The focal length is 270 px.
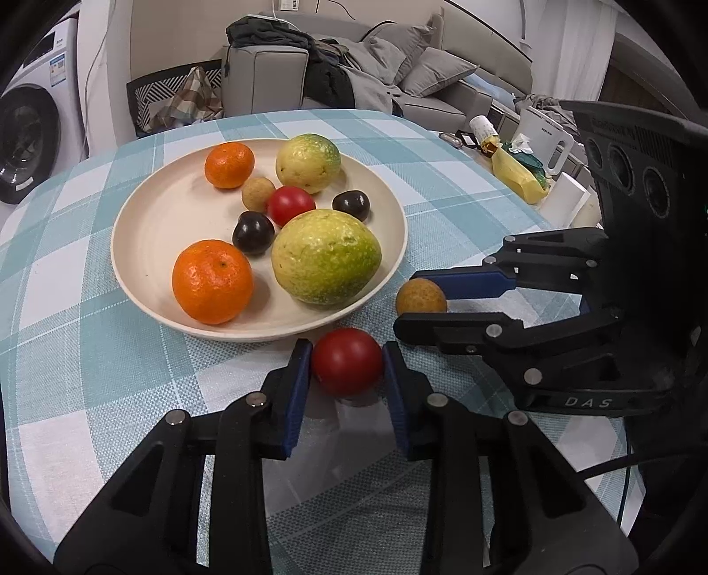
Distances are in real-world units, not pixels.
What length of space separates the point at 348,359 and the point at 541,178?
0.689 meters

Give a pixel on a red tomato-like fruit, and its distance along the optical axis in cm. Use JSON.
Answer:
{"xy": [290, 204], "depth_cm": 16.0}

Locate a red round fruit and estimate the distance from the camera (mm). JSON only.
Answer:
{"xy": [347, 360], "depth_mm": 103}

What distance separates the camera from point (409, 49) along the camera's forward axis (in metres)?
0.943

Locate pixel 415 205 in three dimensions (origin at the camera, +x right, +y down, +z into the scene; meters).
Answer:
(0.064, -0.065, 0.238)

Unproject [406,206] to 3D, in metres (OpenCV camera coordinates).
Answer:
(0.054, -0.063, 0.234)

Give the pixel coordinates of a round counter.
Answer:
(66, 354)

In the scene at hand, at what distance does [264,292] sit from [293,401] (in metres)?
0.078

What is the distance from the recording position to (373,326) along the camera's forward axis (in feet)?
0.486

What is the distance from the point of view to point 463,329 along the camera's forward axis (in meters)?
0.111

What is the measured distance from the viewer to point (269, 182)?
0.175 m

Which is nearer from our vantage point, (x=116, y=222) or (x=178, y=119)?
(x=116, y=222)

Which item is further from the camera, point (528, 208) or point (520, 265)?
point (528, 208)

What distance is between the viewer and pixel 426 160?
31.9 cm

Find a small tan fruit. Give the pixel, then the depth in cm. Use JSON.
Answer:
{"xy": [257, 193], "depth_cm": 16.8}

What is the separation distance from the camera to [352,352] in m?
0.104

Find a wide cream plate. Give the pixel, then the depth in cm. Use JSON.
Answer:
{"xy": [146, 229], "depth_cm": 15.1}

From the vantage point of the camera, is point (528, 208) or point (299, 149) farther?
point (528, 208)

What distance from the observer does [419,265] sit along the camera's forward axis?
0.187 meters

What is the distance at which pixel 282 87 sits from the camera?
0.705 m

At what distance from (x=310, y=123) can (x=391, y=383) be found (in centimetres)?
35.7

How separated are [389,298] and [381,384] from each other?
55 mm
